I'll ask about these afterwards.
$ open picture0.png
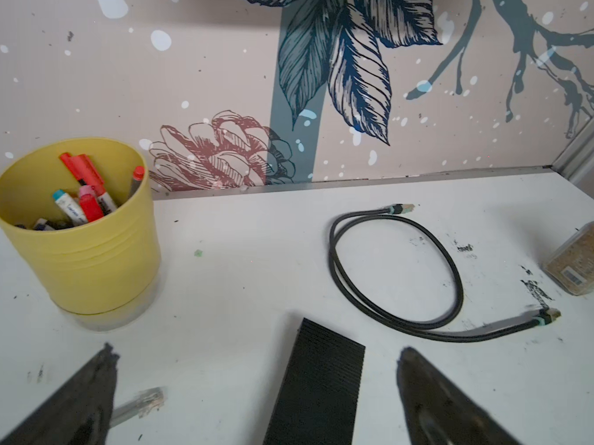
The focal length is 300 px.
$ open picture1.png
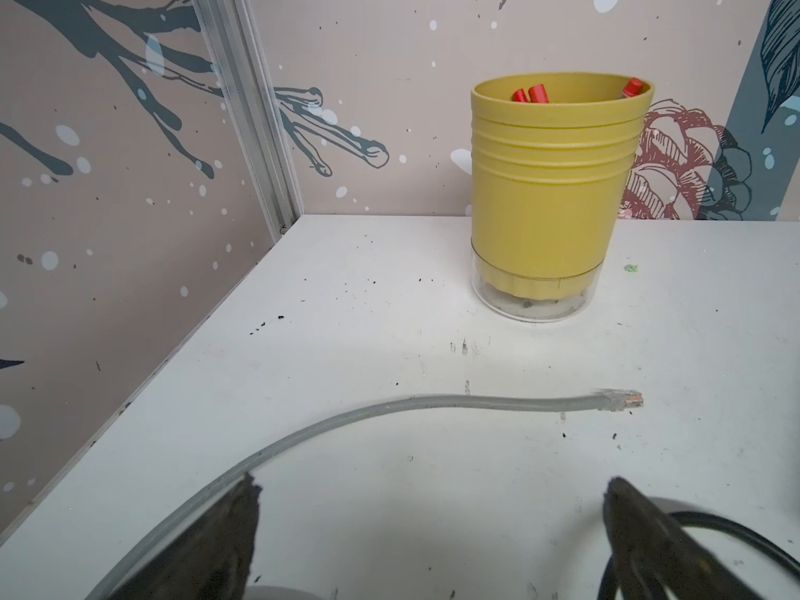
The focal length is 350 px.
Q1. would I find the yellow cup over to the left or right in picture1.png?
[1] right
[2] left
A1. [1]

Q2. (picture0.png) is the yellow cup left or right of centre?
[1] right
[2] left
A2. [2]

